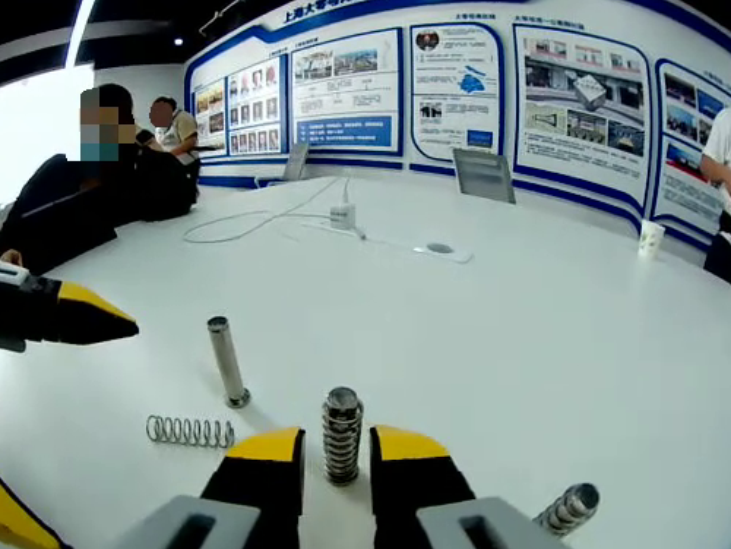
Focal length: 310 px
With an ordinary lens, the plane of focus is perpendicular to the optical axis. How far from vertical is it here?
24 degrees
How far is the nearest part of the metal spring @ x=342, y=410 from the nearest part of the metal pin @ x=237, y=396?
0.07 meters
